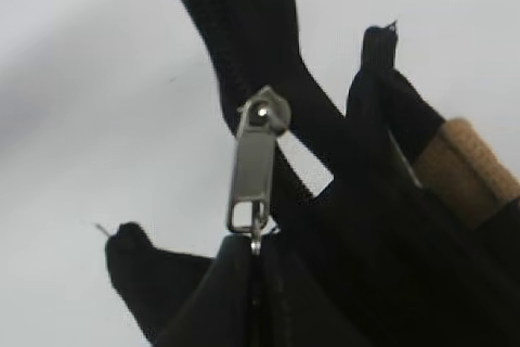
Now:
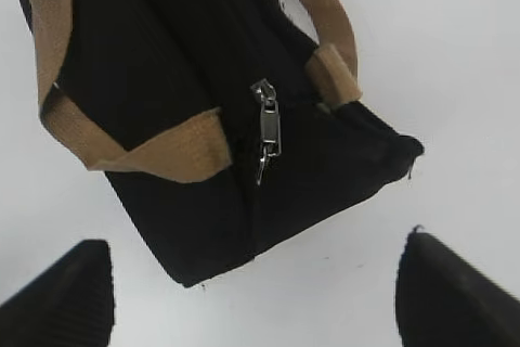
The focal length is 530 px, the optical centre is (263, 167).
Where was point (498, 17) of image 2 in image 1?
out of view
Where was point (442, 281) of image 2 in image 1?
on the gripper
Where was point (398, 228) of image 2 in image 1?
out of view
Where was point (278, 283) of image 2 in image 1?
out of view
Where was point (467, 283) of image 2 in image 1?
on the gripper
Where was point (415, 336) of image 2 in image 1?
on the gripper
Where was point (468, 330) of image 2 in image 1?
on the gripper
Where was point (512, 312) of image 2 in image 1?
on the gripper
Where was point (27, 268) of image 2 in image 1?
out of view
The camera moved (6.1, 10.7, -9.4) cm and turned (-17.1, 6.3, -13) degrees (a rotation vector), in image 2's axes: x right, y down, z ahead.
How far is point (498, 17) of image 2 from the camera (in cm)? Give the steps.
Same point in image 1: out of view, so can't triangulate
Estimated depth: about 43.1 cm
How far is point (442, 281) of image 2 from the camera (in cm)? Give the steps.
Same point in image 1: it moves with the camera, so can't triangulate
Estimated depth: about 9.7 cm
